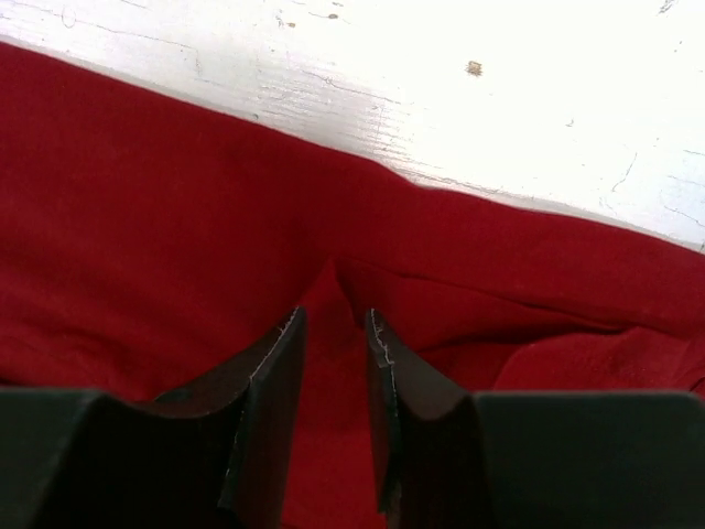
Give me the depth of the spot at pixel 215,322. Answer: approximately 177 millimetres
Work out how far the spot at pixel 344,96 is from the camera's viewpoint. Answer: approximately 162 millimetres
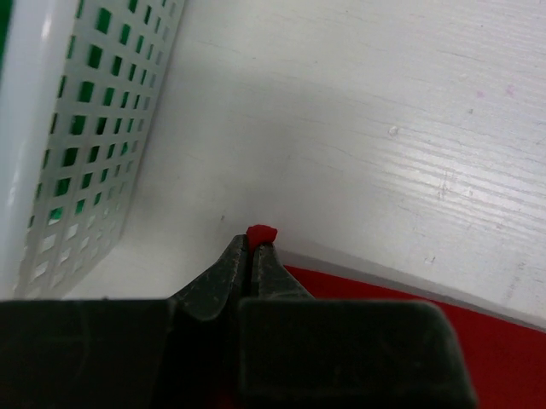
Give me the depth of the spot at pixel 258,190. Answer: approximately 171 millimetres
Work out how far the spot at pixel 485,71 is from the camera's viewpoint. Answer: approximately 139 millimetres
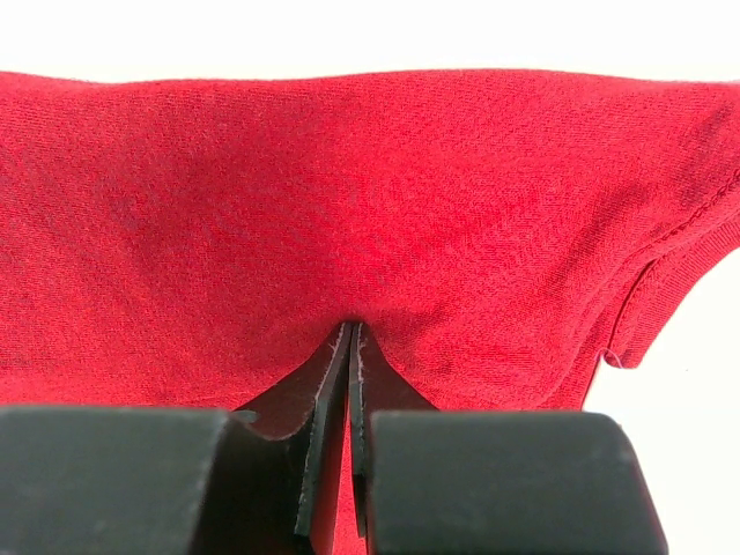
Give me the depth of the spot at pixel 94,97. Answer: approximately 105 millimetres
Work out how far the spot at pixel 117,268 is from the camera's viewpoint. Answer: approximately 126 millimetres
